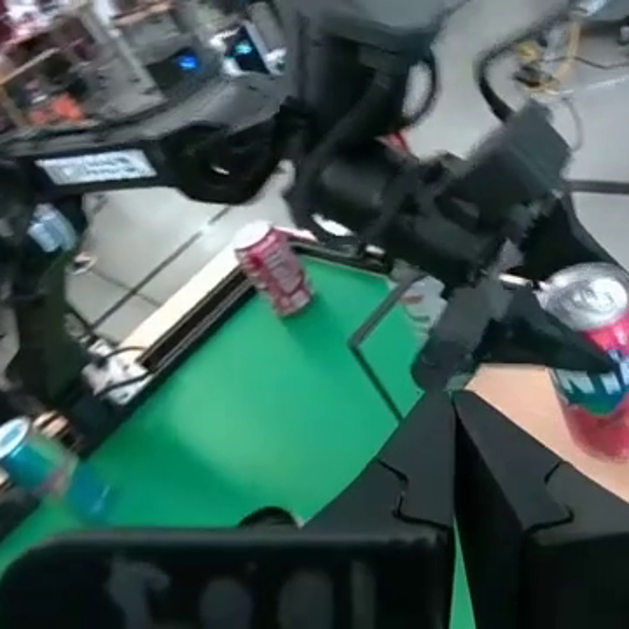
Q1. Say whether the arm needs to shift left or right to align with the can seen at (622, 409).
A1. right

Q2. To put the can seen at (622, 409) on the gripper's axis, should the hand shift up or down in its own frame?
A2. down

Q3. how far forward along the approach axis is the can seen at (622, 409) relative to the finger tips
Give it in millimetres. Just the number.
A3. 208

